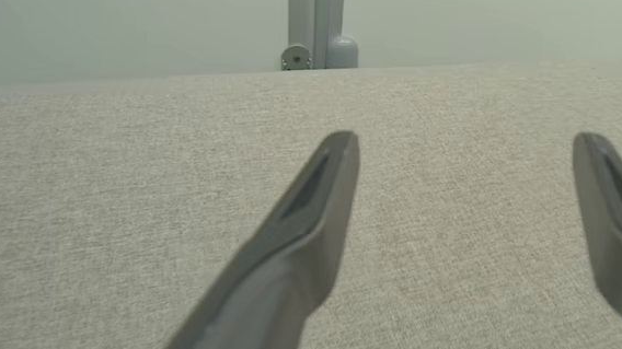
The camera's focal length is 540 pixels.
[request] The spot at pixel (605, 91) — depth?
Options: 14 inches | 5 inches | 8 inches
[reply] 14 inches
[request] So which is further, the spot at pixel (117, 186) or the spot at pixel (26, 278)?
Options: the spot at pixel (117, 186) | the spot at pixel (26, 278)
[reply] the spot at pixel (117, 186)
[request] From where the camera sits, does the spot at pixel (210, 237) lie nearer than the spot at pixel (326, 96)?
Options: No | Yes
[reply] Yes
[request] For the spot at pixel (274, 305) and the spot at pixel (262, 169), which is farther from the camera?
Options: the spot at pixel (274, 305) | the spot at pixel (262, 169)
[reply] the spot at pixel (262, 169)
